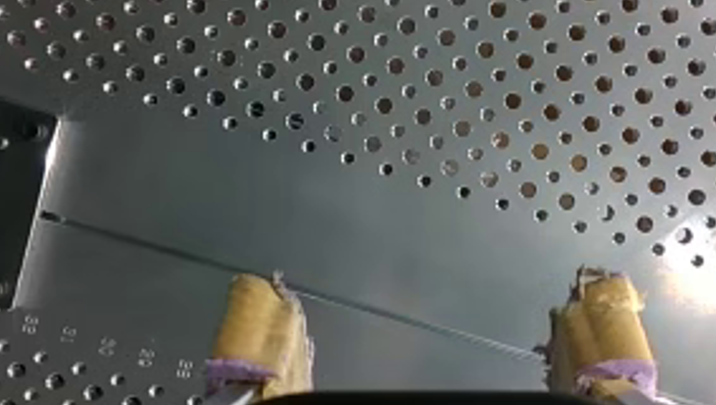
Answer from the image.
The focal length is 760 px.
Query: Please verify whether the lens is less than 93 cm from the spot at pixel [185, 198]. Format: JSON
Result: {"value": true}
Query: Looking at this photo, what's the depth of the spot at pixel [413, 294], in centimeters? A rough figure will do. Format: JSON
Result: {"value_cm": 39}
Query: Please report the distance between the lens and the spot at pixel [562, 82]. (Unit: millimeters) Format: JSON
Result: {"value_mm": 370}
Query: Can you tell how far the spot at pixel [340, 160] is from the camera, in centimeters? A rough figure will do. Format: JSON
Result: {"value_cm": 38}
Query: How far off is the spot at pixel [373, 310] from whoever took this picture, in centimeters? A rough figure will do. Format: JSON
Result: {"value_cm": 39}
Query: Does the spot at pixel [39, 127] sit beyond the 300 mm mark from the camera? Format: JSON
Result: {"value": true}
